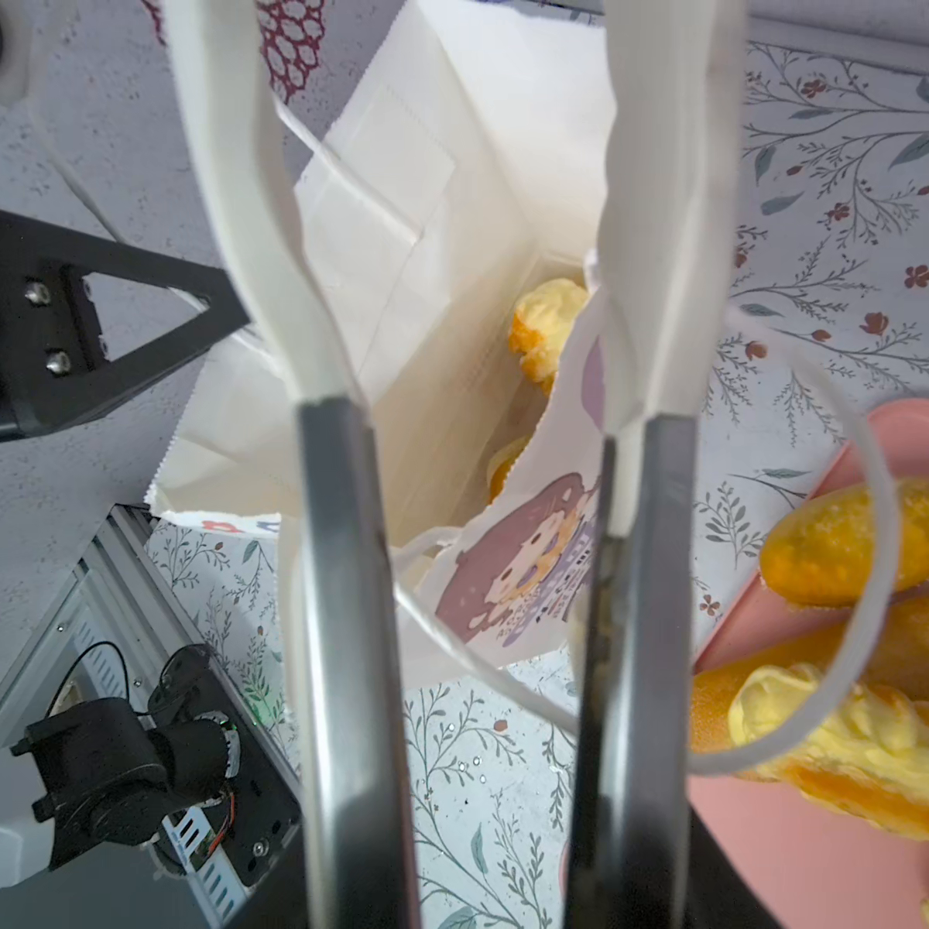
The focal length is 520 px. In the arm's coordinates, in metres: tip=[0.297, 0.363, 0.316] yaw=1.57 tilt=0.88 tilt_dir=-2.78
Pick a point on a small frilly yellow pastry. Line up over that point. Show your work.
Small frilly yellow pastry: at (820, 543)
Going straight down, the gripper lands at: (673, 672)
Offset right in the image ≈ 0.093 m
Offset up in the image ≈ 0.065 m
Image right, in the arm's axes = (cos(yaw), sin(yaw)) = (cos(1.57), sin(1.57)) = (0.001, 1.000)
Image up, in the arm's axes = (-sin(yaw), cos(yaw)) = (-1.000, 0.001)
Move = offset right × image right + offset up × image up = 0.093 × (0.001, 1.000) + 0.065 × (-1.000, 0.001) = (-0.065, 0.093) m
Goal = tip + move = (0.297, 0.363) + (-0.065, 0.093) = (0.232, 0.456) m
Distance to move = √((-0.065)² + 0.093²) = 0.113 m
Lined up to begin with (within 0.02 m)? 0.113 ≥ 0.02, so no
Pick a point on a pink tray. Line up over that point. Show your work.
Pink tray: at (835, 872)
Going straight down, the gripper lands at: (673, 672)
Offset right in the image ≈ 0.077 m
Offset up in the image ≈ -0.099 m
Image right, in the arm's axes = (cos(yaw), sin(yaw)) = (cos(1.57), sin(1.57)) = (0.001, 1.000)
Image up, in the arm's axes = (-sin(yaw), cos(yaw)) = (-1.000, 0.001)
Move = offset right × image right + offset up × image up = 0.077 × (0.001, 1.000) + (-0.099) × (-1.000, 0.001) = (0.099, 0.077) m
Goal = tip + move = (0.297, 0.363) + (0.099, 0.077) = (0.396, 0.440) m
Distance to move = √(0.099² + 0.077²) = 0.125 m
Lined up to begin with (within 0.02 m)? 0.125 ≥ 0.02, so no
